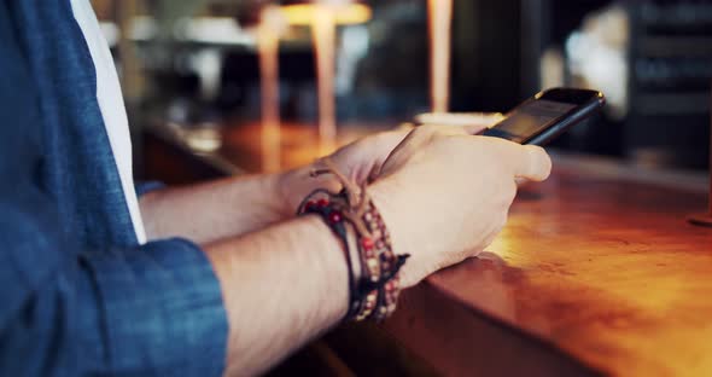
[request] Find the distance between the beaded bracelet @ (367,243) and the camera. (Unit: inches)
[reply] 22.6 in
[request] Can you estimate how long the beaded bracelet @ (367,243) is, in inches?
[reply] 3.3 in
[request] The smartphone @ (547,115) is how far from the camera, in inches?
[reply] 26.9 in
